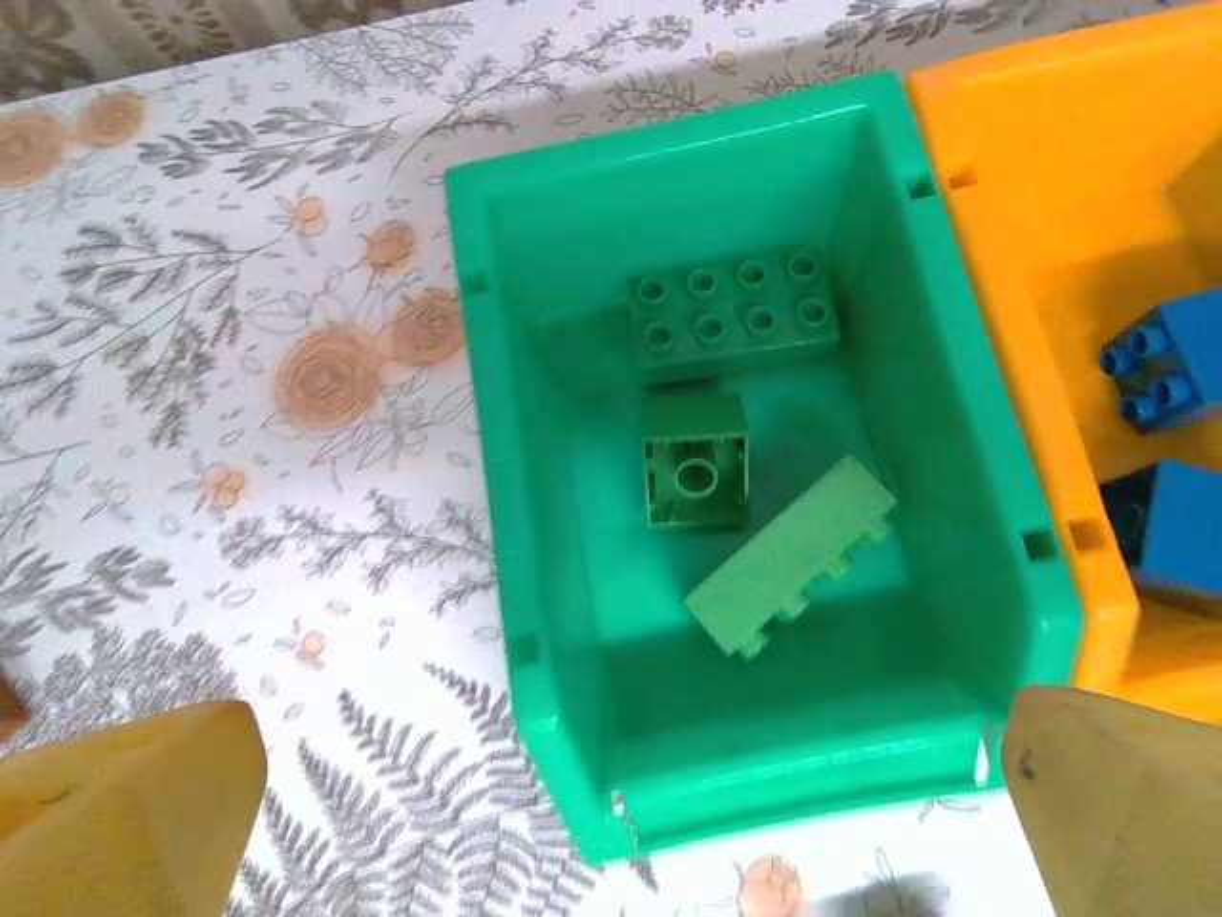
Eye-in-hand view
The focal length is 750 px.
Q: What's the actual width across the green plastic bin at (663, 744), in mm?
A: It measures about 118 mm.
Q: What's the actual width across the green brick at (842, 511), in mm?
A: It measures about 19 mm.
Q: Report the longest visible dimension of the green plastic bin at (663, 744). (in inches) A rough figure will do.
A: About 7 in, I think.
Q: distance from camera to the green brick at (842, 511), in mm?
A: Roughly 206 mm.
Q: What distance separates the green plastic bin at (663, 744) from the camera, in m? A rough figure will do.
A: 0.20 m from the camera.
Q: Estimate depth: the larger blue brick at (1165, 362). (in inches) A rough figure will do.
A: Roughly 8 in.
